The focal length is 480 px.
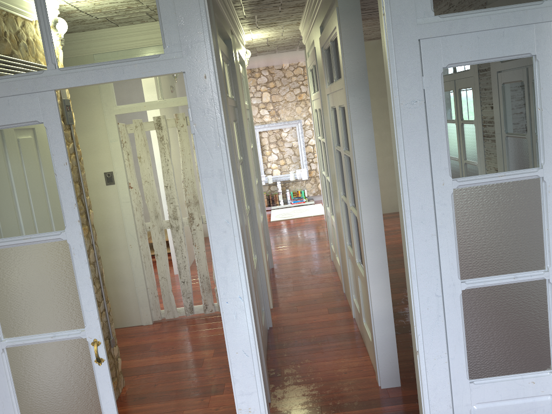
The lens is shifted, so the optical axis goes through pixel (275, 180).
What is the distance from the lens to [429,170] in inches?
75.0

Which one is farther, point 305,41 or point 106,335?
point 305,41

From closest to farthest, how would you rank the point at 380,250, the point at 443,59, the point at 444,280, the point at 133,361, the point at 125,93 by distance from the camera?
the point at 443,59
the point at 444,280
the point at 380,250
the point at 133,361
the point at 125,93

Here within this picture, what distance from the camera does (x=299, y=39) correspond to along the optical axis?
6813mm

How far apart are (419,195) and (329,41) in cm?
204

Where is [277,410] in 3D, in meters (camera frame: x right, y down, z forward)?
(0.01, 1.56, 3.24)

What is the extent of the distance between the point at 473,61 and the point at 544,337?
1204 millimetres

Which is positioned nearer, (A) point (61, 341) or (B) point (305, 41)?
(A) point (61, 341)

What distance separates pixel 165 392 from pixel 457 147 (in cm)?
292

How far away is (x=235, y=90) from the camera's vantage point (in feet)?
13.9

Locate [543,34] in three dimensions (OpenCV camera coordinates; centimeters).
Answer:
(103, -56, 184)

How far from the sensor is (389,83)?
1.90m

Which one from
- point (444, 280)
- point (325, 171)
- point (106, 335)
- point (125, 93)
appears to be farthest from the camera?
point (125, 93)

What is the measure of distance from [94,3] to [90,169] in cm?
319

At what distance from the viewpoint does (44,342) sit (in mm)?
2029

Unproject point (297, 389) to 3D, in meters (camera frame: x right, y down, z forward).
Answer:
(0.16, 1.51, 3.45)

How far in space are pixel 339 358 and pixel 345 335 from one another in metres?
0.39

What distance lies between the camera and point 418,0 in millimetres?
1828

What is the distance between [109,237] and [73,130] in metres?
1.68

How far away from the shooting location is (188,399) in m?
3.51

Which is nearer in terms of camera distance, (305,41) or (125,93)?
(305,41)

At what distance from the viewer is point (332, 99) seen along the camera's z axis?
3940 millimetres

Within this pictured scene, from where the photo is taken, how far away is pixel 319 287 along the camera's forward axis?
5.36 m
